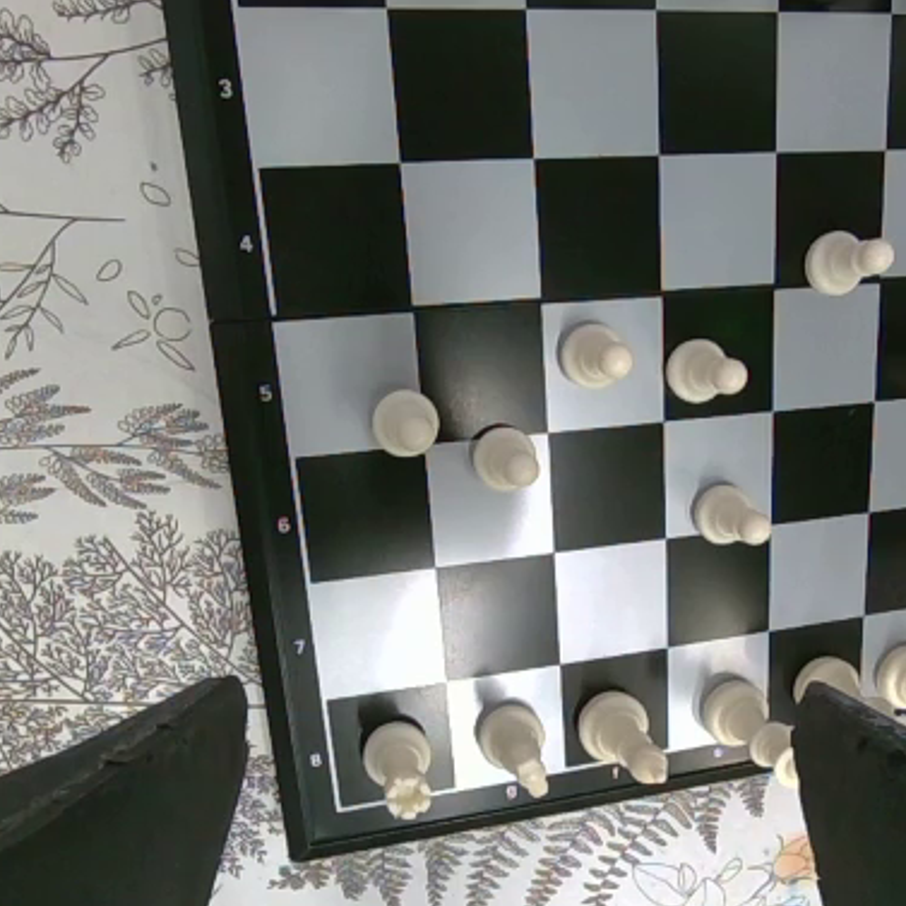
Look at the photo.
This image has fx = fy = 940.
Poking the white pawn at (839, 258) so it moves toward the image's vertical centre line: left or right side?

right

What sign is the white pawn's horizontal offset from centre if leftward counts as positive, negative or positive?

negative

